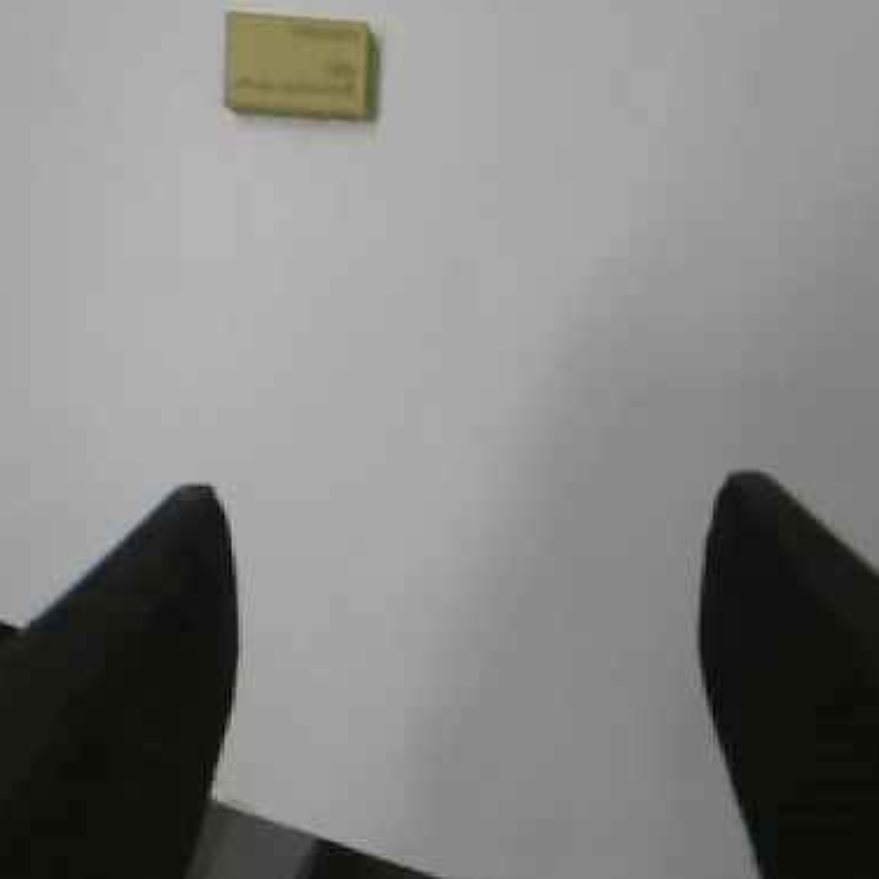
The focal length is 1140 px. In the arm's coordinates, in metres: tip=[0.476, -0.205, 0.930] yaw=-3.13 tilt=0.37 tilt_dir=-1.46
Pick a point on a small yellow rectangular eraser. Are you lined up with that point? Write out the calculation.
Small yellow rectangular eraser: pixel (288, 66)
Spot straight below the gripper: (484, 396)
Offset right in the image ≈ -0.042 m
Offset up in the image ≈ 0.074 m
Image right, in the arm's axes = (cos(yaw), sin(yaw)) = (cos(-3.13), sin(-3.13)) = (-1.000, -0.012)
Image up, in the arm's axes = (-sin(yaw), cos(yaw)) = (0.012, -1.000)
Move = offset right * image right + offset up * image up = -0.042 * (-1.000, -0.012) + 0.074 * (0.012, -1.000) = (0.043, -0.073) m
New position = tip + move = (0.476, -0.205) + (0.043, -0.073) = (0.519, -0.278) m
Length of the move = sqrt(0.043^2 + (-0.073)^2) = 0.085 m
Lined up (within 0.02 m)? 0.085 >= 0.02, so no
